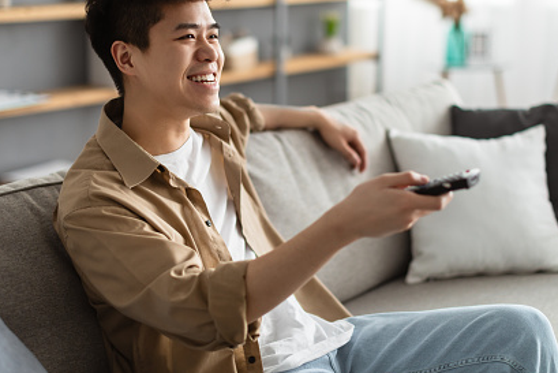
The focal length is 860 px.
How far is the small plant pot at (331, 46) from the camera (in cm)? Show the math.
Edge pixels: (318, 46), (343, 46)
Actual size ≈ 15.2 cm
Size in pixels = 343 - 318 = 25 px
Distance from the camera = focal length × actual size / size in pixels = 860 × 15.2 / 25 = 522.9 cm
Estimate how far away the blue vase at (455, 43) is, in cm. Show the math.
Edge pixels: (457, 23), (455, 68)
Actual size ≈ 24.6 cm
Size in pixels = √((457 - 455)² + (68 - 23)²) = 45 px
Distance from the camera = focal length × actual size / size in pixels = 860 × 24.6 / 45 = 470.1 cm
